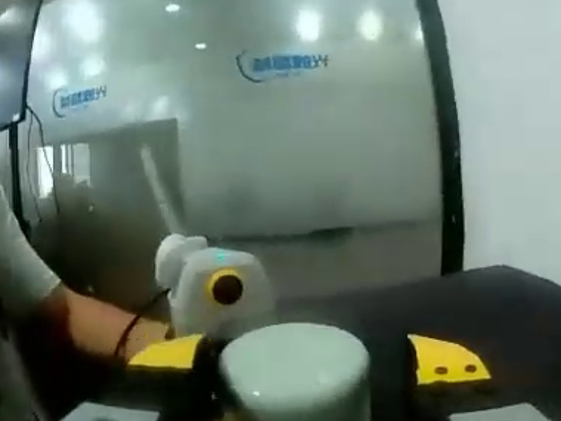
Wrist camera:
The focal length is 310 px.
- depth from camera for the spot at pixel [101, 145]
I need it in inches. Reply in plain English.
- In this image, the depth of the spot at pixel [101, 145] is roughly 31.8 inches.
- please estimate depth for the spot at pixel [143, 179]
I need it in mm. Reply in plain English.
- The depth of the spot at pixel [143, 179] is 818 millimeters.
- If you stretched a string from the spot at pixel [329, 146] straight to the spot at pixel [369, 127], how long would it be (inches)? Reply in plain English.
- Measured in 3D, the distance from the spot at pixel [329, 146] to the spot at pixel [369, 127] is 4.6 inches.
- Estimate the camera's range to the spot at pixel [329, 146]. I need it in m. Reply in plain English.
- In this image, the depth of the spot at pixel [329, 146] is roughly 0.779 meters.
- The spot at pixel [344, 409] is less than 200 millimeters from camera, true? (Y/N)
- Y.
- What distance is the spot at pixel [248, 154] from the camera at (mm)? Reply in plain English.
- The distance between the lens and the spot at pixel [248, 154] is 793 millimeters.
